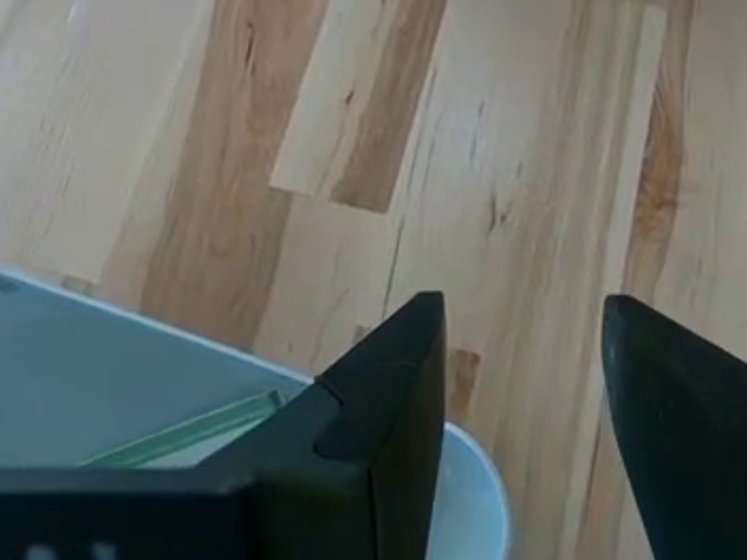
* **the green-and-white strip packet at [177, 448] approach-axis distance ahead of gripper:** 8 centimeters
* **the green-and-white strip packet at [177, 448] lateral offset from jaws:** left: 11 centimeters
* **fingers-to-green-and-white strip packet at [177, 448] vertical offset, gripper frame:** down: 9 centimeters
